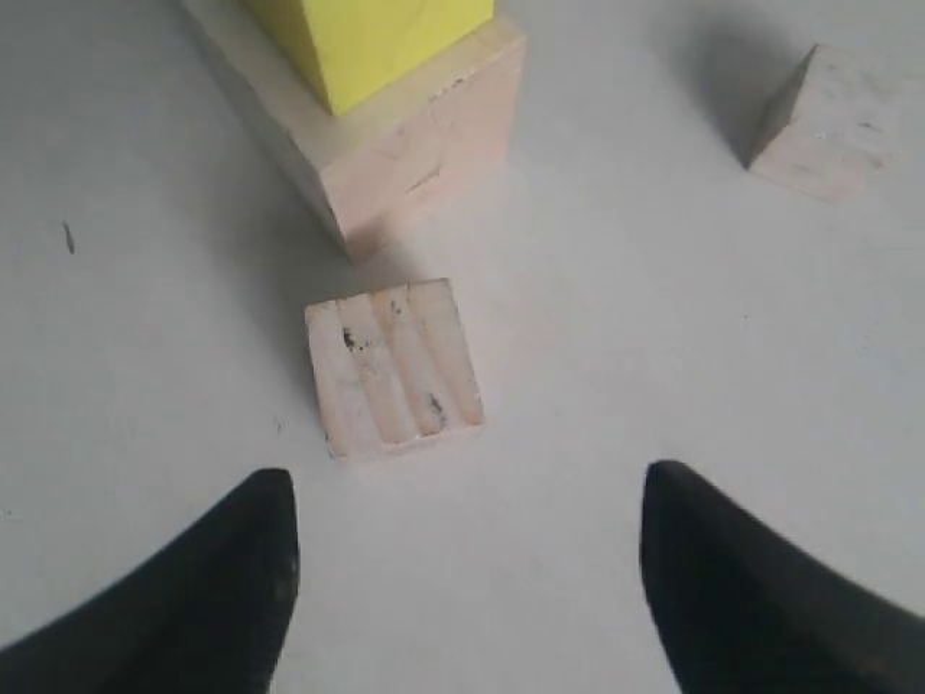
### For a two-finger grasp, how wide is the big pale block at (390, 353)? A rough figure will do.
0.05 m

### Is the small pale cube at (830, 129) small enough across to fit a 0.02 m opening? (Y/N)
N

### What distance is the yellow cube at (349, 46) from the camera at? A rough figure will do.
0.19 m

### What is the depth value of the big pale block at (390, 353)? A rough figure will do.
0.23 m

